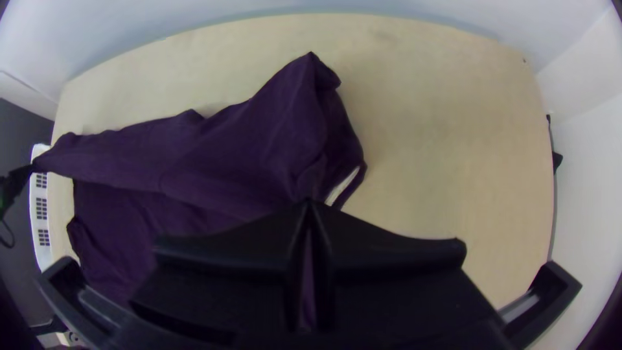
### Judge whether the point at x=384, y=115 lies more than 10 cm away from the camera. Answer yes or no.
Yes

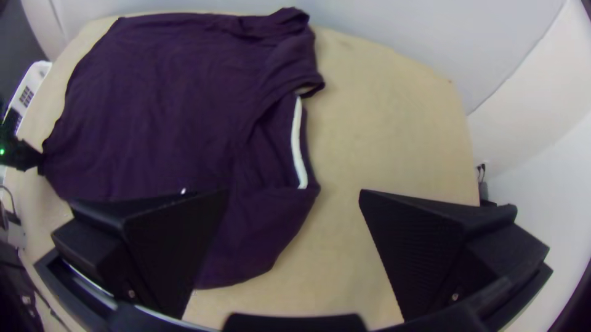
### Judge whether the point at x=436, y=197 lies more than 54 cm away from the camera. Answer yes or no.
No

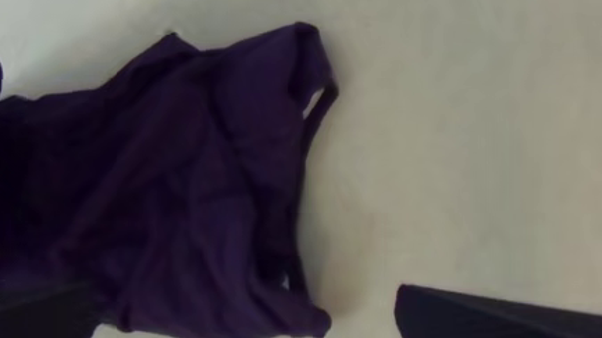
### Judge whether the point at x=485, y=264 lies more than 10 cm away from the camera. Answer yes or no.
Yes

